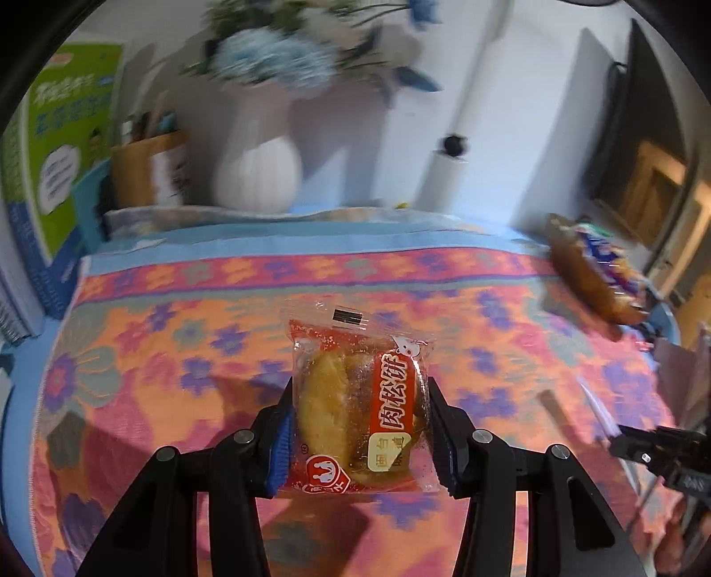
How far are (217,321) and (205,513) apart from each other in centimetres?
13.0

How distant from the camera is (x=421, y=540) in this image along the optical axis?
10.5 centimetres

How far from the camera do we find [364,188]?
0.369 meters

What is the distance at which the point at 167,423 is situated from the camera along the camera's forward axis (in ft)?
0.389

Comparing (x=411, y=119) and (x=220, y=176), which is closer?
(x=220, y=176)

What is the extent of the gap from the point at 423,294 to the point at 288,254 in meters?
0.131

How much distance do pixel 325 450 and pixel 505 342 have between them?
20.9 cm

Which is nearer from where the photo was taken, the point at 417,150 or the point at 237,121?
the point at 237,121

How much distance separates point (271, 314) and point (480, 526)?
7.24 inches

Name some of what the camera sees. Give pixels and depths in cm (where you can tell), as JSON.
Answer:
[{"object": "flowered tablecloth", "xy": [178, 346], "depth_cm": 15.5}, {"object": "green-and-blue book", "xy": [67, 147]}, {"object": "brown pen holder", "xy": [149, 171], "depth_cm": 18.0}, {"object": "wrapped pork-floss pastry", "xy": [360, 400], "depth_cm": 9.2}]

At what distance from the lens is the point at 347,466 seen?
8.1 centimetres

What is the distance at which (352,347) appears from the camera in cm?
10.1

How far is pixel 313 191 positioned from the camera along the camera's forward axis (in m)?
0.350

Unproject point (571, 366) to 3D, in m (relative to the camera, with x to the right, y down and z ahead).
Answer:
(0.231, 0.058, 0.225)

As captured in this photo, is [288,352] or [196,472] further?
[288,352]

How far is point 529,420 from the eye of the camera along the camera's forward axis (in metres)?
0.170

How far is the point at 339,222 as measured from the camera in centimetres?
28.7

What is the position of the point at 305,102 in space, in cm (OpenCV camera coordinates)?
(-6.1, -25.0, 25.2)
